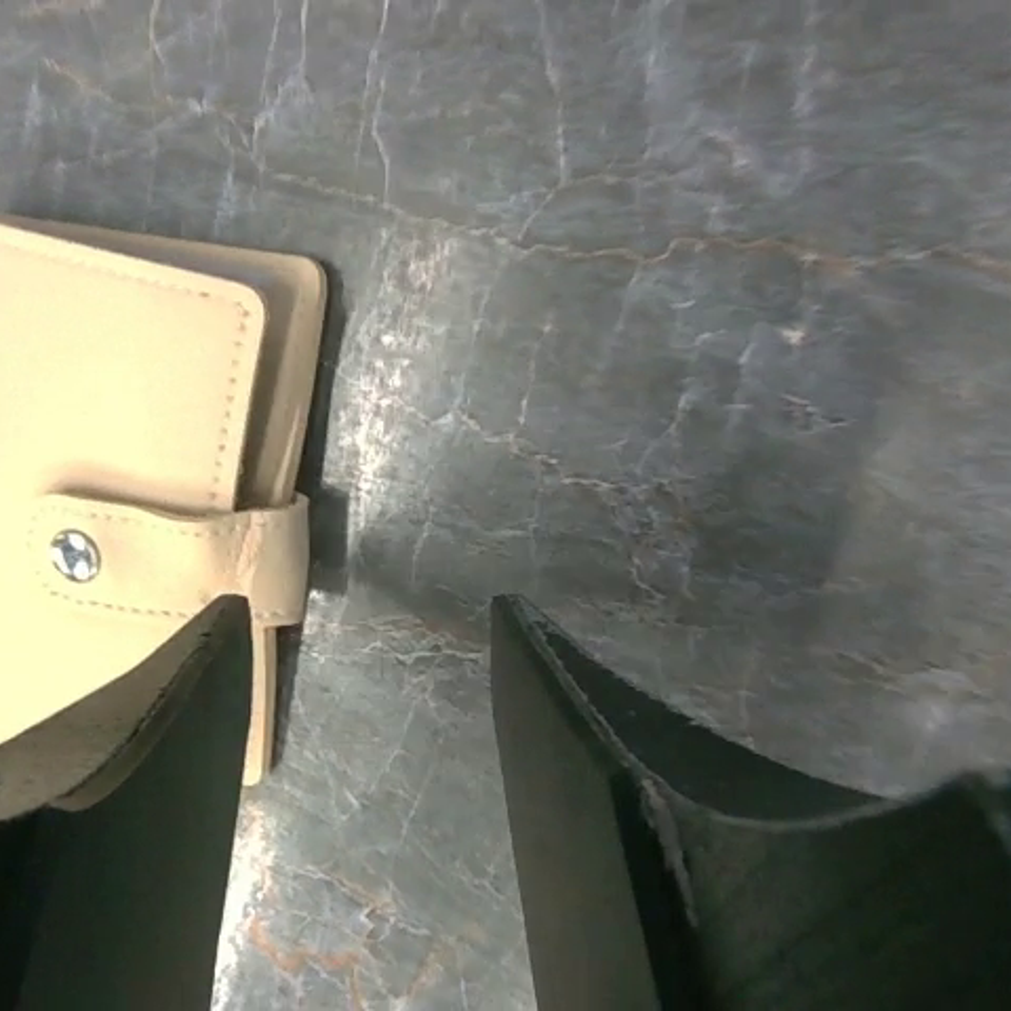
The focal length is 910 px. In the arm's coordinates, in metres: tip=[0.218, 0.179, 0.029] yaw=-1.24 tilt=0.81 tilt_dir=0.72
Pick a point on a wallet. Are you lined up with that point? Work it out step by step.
Wallet: at (131, 342)
Going straight down, the gripper lands at: (409, 588)
Error right in the image ~ -0.043 m
Error up in the image ~ 0.044 m
Image right, in the arm's axes = (cos(yaw), sin(yaw)) = (cos(-1.24), sin(-1.24)) = (0.325, -0.946)
Image up, in the arm's axes = (-sin(yaw), cos(yaw)) = (0.946, 0.325)
Move = error right * image right + error up * image up = -0.043 * (0.325, -0.946) + 0.044 * (0.946, 0.325) = (0.028, 0.055) m
Goal = tip + move = (0.218, 0.179) + (0.028, 0.055) = (0.246, 0.234) m
Length of the move = sqrt(0.028**2 + 0.055**2) = 0.062 m
Lined up (within 0.02 m)? 0.062 >= 0.02, so no
